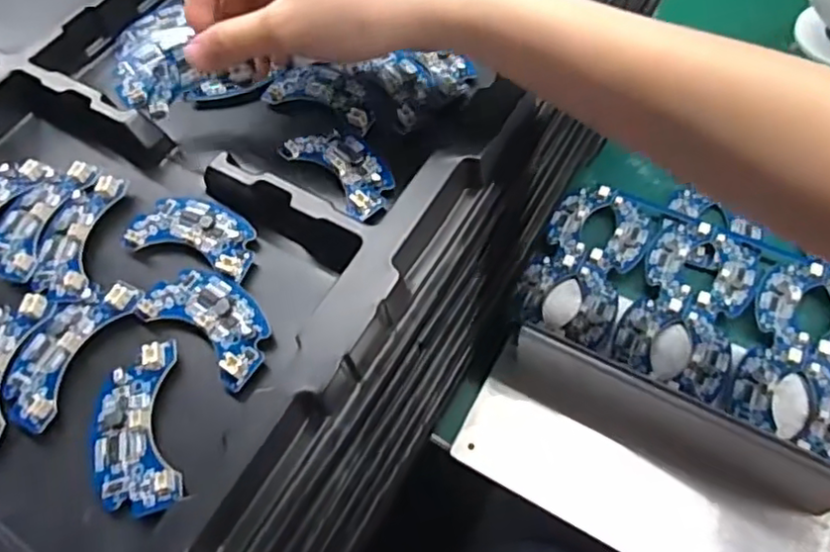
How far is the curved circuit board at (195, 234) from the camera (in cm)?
28.8
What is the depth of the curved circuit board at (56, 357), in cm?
26.3
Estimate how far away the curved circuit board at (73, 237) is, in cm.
29.2
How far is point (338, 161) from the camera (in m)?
0.300
